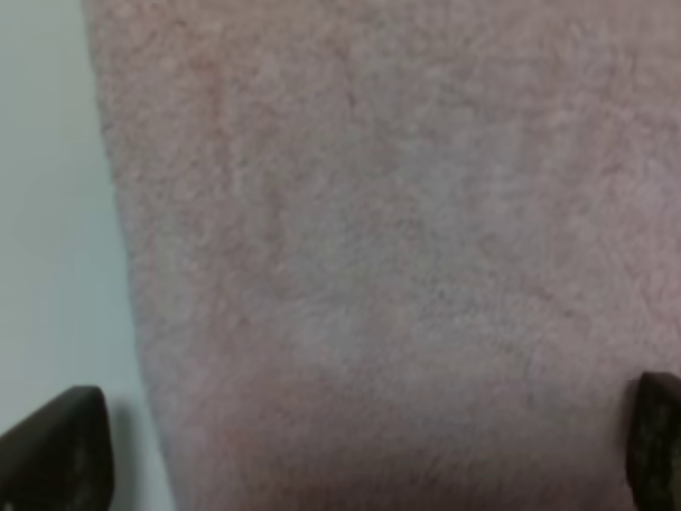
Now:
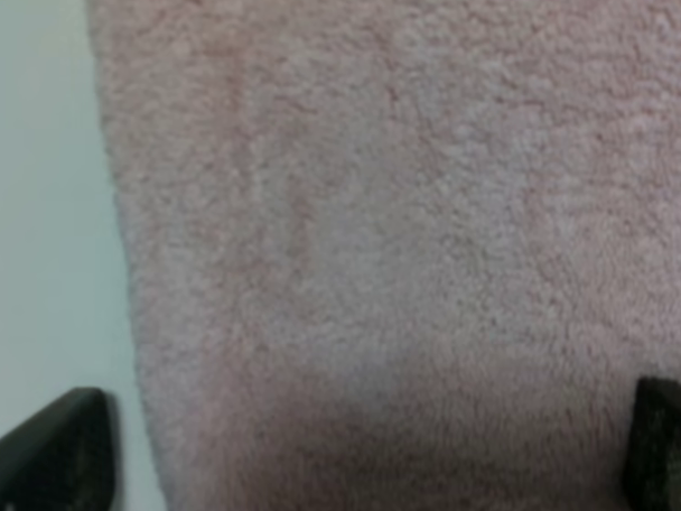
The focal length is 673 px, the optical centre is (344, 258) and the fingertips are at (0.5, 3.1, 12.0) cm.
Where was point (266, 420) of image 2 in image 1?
[249, 383]
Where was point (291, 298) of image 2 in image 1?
[268, 277]
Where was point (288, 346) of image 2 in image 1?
[266, 320]
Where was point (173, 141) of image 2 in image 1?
[163, 144]
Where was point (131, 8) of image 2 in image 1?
[126, 30]
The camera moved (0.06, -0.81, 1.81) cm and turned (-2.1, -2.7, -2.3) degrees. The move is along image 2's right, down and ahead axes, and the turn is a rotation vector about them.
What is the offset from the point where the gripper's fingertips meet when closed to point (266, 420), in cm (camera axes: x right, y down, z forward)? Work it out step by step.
Same point in image 1: (249, 383)
Lens distortion: small
Corrected for the turn = (249, 383) rotated by (2.1, 2.7, 2.3) degrees = (277, 354)
Parallax in y = 354 - 420 = -66 px
Pixels from centre = 354 - 258 = 96 px
Depth = (focal length × move down - pixels from centre × move ahead) / parallax = (673 × (-0.81) - 96 × 1.81) / (-66) = (-545.13 - 173.76) / (-66) = -718.89 / (-66) = 10.9 cm
Right of the camera = (x - centre x) × depth / focal length = (266 - 344) × 10.9 / 673 = -1.3 cm
Down from the camera = (y - centre y) × depth / focal length = (420 - 258) × 10.9 / 673 = 2.6 cm
From the fingertips = (right, down, depth) - fingertips = (-1.3, 2.6, 10.9) - (0.5, 3.1, 12.0) = (-1.8, -0.5, -1.1) cm
Would closing now pinch that exact spot? yes
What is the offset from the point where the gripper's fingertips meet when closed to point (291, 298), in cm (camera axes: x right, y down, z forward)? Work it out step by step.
Same point in image 1: (268, 277)
Lens distortion: small
Corrected for the turn = (268, 277) rotated by (2.1, 2.7, 2.3) degrees = (300, 250)
Parallax in y = 250 - 298 = -48 px
Pixels from centre = 250 - 258 = -8 px
Depth = (focal length × move down - pixels from centre × move ahead) / parallax = (673 × (-0.81) - (-8) × 1.81) / (-48) = (-545.13 - (-14.48)) / (-48) = -530.65 / (-48) = 11.1 cm
Right of the camera = (x - centre x) × depth / focal length = (291 - 344) × 11.1 / 673 = -0.9 cm
Down from the camera = (y - centre y) × depth / focal length = (298 - 258) × 11.1 / 673 = 0.7 cm
From the fingertips = (right, down, depth) - fingertips = (-0.9, 0.7, 11.1) - (0.5, 3.1, 12.0) = (-1.4, -2.4, -0.9) cm
Would closing now pinch that exact spot? no
